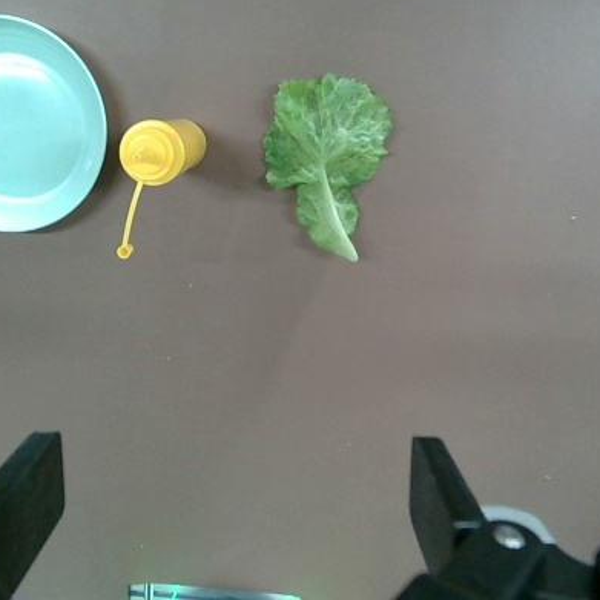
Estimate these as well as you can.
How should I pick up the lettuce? Pinch the stem gently.
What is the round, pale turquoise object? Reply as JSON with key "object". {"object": "plate"}
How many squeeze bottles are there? There is one squeeze bottle.
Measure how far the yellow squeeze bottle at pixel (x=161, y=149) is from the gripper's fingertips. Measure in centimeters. Approx. 29.3 cm.
